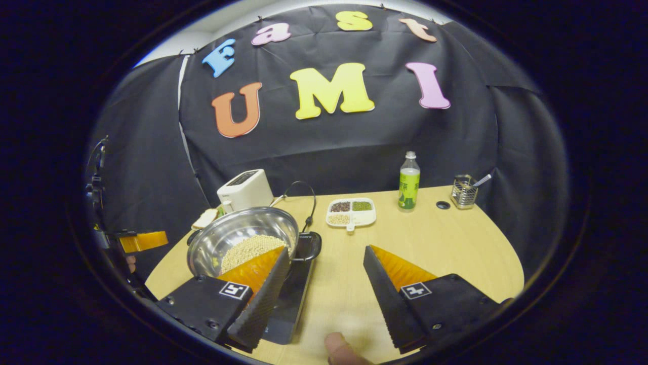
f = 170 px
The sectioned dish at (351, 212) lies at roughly 52 centimeters from the camera.
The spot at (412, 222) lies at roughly 43 centimeters from the camera.
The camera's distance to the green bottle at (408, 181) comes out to 44 centimeters.
